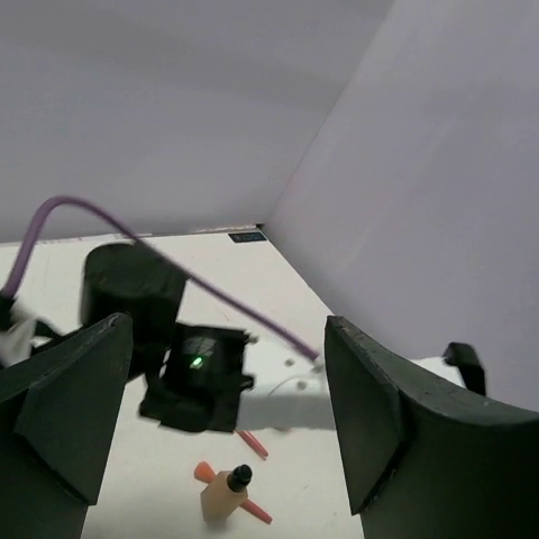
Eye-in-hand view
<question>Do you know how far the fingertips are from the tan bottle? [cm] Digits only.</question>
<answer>42.6</answer>
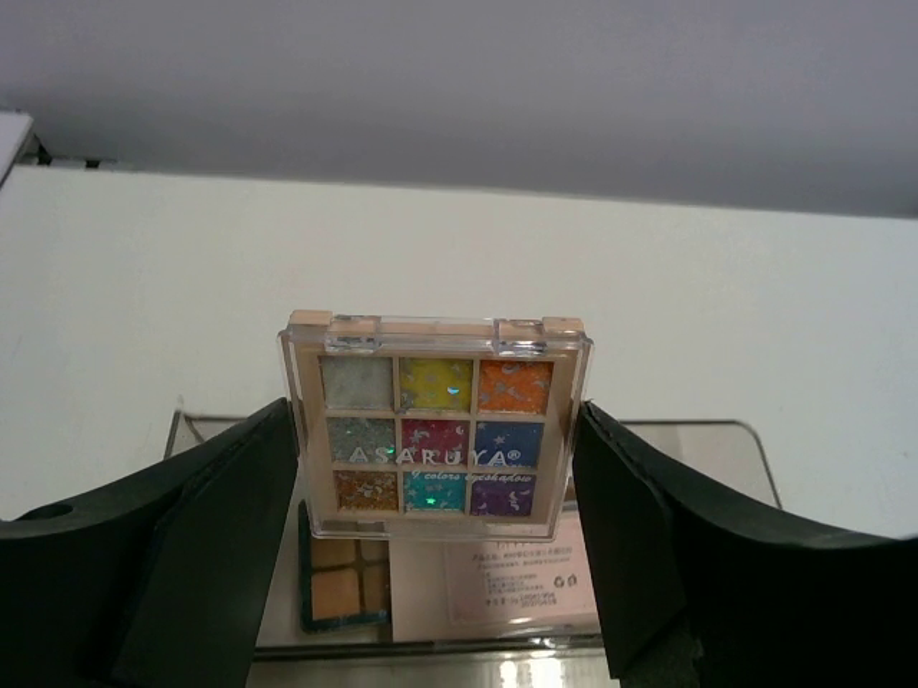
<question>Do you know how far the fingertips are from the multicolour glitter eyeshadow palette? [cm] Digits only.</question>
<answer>1.3</answer>
